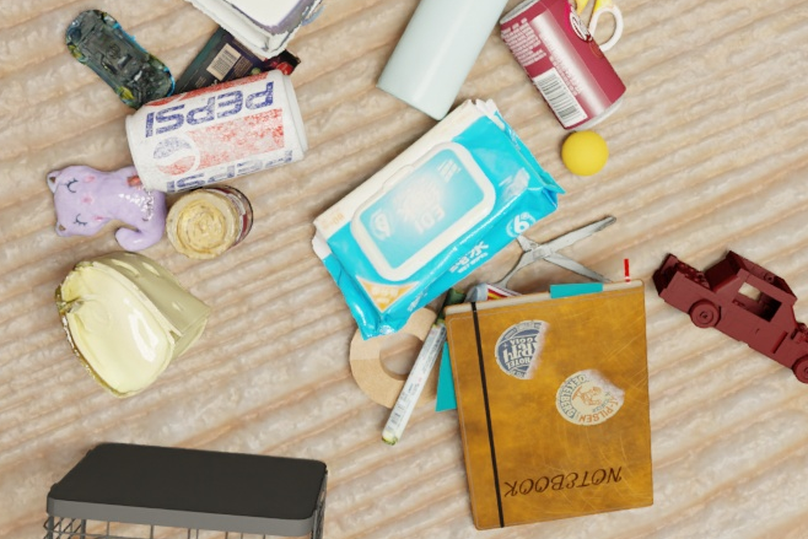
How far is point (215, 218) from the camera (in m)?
0.91
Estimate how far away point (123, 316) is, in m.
0.90
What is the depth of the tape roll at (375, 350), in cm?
99.1
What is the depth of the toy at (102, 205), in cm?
97.6
